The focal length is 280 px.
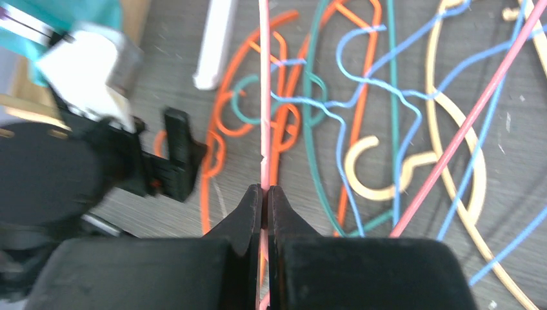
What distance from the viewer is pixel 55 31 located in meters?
0.20

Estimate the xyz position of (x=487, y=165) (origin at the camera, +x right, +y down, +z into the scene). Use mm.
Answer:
(210, 7, 265)

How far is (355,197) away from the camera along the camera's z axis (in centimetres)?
30.8

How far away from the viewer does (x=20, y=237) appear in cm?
14.5

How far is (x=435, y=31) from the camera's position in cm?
28.6

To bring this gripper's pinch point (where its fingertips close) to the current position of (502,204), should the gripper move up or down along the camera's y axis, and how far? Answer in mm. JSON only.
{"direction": "down", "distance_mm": 25}

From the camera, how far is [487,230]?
259mm

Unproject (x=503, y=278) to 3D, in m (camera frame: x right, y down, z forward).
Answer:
(0.206, 0.105, 0.244)

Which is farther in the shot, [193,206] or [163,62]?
[163,62]

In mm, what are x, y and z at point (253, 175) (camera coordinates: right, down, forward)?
(-21, 22, 362)

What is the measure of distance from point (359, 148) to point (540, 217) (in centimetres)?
16.7

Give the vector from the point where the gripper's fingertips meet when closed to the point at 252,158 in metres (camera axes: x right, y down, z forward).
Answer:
(-0.020, -0.018, 0.216)

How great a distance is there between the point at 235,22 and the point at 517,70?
0.33 m

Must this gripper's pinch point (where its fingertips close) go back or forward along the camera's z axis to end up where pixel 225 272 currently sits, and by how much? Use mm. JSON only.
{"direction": "back", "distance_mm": 111}

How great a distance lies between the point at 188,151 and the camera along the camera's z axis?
10.31 inches

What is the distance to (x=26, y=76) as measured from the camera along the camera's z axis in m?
0.52

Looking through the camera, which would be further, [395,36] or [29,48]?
[29,48]

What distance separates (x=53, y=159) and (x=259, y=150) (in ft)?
0.79

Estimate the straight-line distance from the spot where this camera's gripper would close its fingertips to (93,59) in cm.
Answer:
15.6

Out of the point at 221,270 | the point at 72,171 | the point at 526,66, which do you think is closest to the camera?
the point at 221,270

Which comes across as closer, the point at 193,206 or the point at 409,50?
the point at 409,50

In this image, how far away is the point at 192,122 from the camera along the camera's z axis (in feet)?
1.35

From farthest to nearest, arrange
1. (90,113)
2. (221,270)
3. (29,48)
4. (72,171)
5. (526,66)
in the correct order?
(29,48) → (526,66) → (90,113) → (72,171) → (221,270)

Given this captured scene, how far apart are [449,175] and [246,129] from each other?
0.774 feet

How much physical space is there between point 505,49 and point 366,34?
0.442ft

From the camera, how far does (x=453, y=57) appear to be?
0.29m

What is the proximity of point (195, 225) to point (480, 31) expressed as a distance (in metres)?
0.40
